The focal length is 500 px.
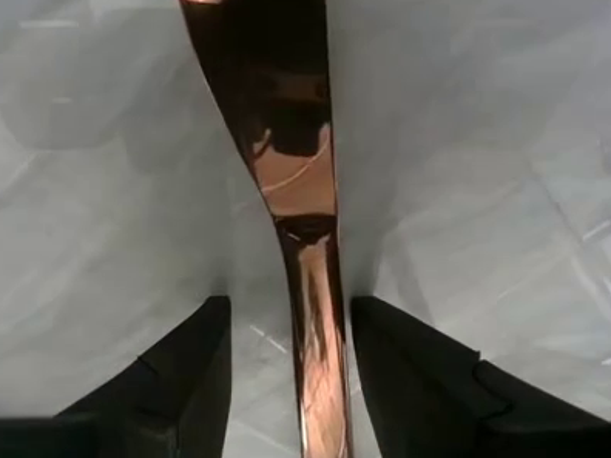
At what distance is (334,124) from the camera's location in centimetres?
8.4

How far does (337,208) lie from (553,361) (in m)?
0.08

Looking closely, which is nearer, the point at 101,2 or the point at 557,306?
the point at 101,2

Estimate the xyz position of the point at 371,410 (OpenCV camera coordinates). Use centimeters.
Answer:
(1.2, 3.5, 9.7)

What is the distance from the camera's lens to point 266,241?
0.10 meters

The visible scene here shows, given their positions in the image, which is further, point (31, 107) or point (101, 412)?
point (31, 107)

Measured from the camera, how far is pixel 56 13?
0.07 metres

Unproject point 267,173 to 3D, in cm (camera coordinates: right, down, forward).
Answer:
(-0.7, -0.9, 8.5)

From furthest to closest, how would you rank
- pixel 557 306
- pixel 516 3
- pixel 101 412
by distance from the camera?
pixel 557 306 > pixel 516 3 > pixel 101 412

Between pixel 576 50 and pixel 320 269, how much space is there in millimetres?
55

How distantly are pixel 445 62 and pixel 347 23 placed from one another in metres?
0.02

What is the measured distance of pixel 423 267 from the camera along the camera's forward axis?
0.11 meters

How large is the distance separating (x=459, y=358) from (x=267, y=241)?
4.0 centimetres

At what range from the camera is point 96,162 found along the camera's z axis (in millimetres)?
86

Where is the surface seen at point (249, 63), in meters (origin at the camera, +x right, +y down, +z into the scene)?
(-0.009, -0.025, 0.075)

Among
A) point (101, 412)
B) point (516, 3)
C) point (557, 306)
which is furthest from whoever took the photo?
point (557, 306)

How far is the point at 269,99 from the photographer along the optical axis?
7.8 centimetres

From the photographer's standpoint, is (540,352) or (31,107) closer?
(31,107)

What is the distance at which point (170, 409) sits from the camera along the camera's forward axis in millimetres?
59

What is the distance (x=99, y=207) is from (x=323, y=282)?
0.148ft

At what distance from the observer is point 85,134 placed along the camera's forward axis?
0.08 m

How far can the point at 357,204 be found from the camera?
0.10 m

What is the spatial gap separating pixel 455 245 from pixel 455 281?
0.033 feet
